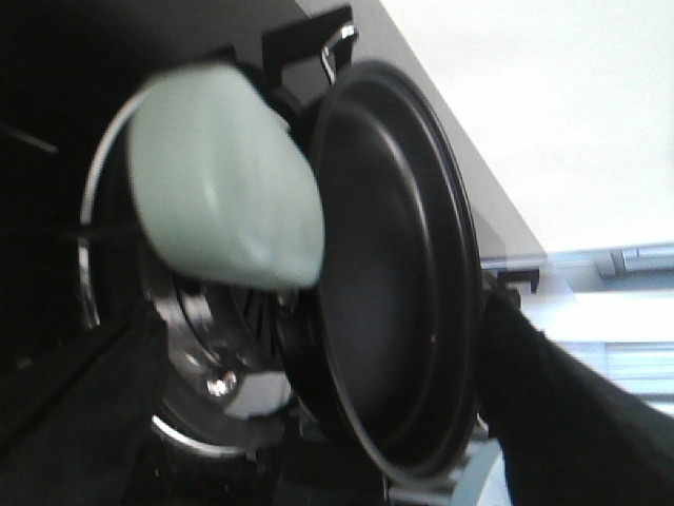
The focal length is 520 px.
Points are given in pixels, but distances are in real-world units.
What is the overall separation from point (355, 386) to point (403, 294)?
0.06 m

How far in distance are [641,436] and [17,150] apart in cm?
17.4

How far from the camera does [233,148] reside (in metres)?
0.07

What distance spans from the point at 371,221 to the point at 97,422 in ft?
0.57

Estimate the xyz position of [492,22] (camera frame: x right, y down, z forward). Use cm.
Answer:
(14.1, -19.1, 47.7)

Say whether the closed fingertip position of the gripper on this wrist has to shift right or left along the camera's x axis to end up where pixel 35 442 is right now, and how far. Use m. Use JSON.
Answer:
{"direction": "left", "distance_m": 0.036}

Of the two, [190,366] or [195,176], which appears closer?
[195,176]

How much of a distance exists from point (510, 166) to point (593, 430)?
2.439ft

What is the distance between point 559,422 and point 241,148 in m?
0.07

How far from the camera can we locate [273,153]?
78 millimetres

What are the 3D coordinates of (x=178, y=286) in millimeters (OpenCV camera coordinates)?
(-59, 20, 192)

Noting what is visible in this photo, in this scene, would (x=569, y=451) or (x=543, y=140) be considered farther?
(x=543, y=140)

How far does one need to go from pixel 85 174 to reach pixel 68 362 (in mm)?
113

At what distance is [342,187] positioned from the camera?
0.22 metres

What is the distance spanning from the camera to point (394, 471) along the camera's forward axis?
16.5cm

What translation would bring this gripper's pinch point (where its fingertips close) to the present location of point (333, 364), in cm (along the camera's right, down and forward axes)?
(-0.1, 0.4, 2.9)

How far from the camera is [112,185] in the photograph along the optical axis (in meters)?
0.18

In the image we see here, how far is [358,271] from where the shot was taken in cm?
22.6

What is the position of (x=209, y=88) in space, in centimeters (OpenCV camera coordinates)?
(-1.6, -1.8, 6.6)

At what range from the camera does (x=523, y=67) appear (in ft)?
1.77

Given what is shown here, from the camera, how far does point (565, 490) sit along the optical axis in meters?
0.08

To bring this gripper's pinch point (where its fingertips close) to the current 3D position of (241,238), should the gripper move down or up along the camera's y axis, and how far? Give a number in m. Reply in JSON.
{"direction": "up", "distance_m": 0.032}

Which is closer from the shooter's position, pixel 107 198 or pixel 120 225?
pixel 120 225

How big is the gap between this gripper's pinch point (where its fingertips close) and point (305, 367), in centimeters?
3.7

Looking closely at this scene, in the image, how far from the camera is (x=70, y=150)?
0.18m

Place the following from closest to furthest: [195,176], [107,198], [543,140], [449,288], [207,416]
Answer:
[195,176], [107,198], [207,416], [449,288], [543,140]

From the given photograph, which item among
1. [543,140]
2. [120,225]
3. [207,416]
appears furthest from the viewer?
[543,140]
